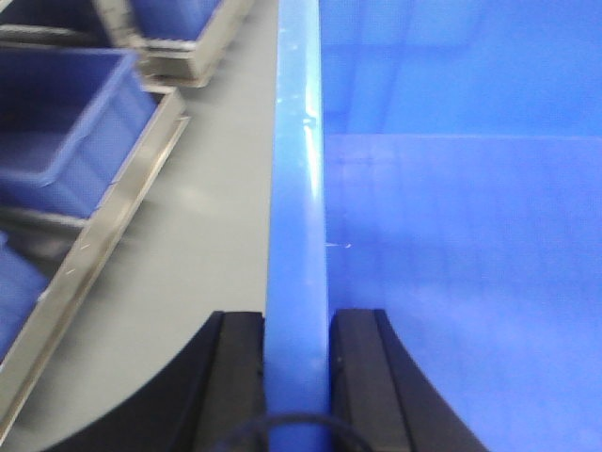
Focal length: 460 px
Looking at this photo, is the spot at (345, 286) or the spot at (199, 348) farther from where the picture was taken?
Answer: spot at (345, 286)
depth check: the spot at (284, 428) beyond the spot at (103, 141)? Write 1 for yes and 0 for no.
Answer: 0
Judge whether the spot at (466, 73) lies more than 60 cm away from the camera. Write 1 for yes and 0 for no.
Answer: 0
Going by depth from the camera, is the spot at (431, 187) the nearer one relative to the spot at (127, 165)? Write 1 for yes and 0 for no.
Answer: 1
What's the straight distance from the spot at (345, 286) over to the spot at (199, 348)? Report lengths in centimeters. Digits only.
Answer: 22
